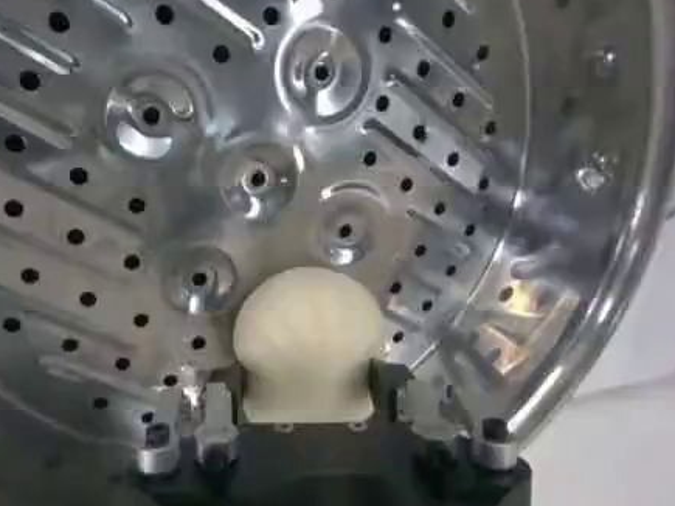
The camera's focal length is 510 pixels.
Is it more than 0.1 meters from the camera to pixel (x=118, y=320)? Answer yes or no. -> Yes
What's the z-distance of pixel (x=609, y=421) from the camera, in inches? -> Around 23.1 inches
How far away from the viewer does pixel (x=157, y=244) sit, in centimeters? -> Around 20.7 centimeters
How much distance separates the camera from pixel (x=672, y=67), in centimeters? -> Around 19.3 centimeters
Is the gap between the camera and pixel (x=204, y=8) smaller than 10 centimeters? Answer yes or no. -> No
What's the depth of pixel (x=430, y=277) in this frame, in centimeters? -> Around 27.3 centimeters
